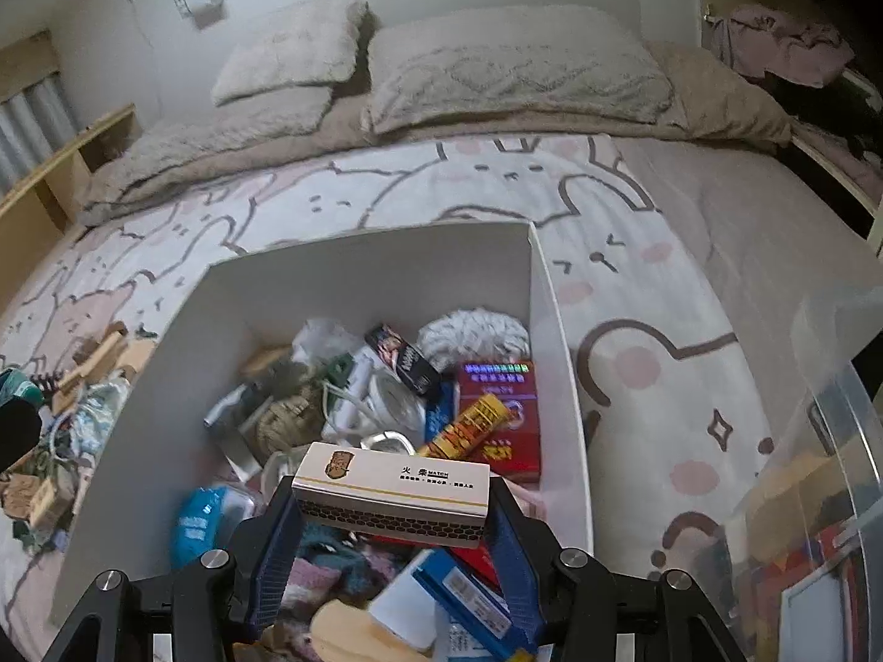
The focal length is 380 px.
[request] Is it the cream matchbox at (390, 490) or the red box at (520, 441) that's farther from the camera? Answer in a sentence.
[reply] Between the cream matchbox at (390, 490) and the red box at (520, 441), the greater distance from the camera belongs to the red box.
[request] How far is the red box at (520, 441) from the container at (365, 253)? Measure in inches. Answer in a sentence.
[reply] The Euclidean distance from the red box at (520, 441) to the container at (365, 253) measures 6.7 inches.
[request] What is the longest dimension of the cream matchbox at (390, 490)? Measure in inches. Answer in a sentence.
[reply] The overall length of the cream matchbox at (390, 490) works out to 2.1 inches.
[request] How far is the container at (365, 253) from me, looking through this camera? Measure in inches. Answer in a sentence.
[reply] Judging by eye, the container at (365, 253) is 10.4 inches from the camera.
